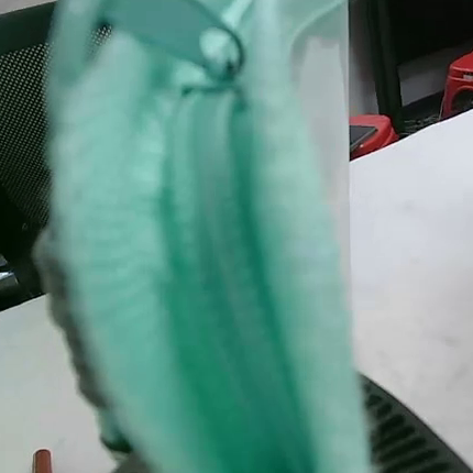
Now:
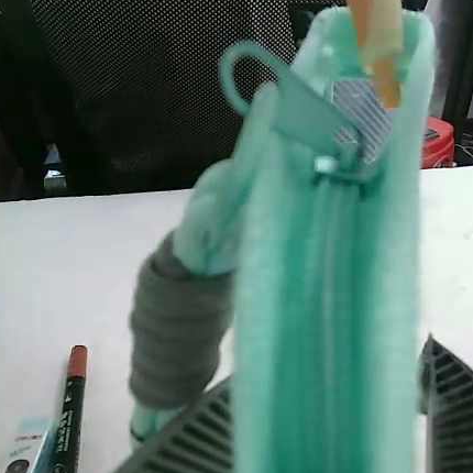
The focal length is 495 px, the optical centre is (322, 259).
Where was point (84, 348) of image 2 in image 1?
[46, 451]
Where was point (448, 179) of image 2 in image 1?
[377, 161]
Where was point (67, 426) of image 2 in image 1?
out of view
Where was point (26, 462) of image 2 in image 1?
out of view
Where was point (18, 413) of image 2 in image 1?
out of view
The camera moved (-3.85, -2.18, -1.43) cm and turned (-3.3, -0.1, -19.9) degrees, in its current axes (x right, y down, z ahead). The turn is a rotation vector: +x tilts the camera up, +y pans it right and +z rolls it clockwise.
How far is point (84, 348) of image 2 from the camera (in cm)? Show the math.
In image 1: (46, 451)
Lens distortion: small
Without the rotation = (46, 451) rotated by (3.3, 0.1, 19.9) degrees = (8, 317)
Shift in x = 8 − 84 = -76 px
Pixels from centre = 8 − 322 = -314 px
Depth = (focal length × move right − pixels from centre × move ahead) / shift = (495 × (-3.85) − (-314) × (-1.43)) / (-76) = (-1905.75 − 449.02) / (-76) = -2354.77 / (-76) = 31.0 cm
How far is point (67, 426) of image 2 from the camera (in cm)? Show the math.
In image 1: out of view, so can't triangulate
Depth by eye ≈ 26.0 cm
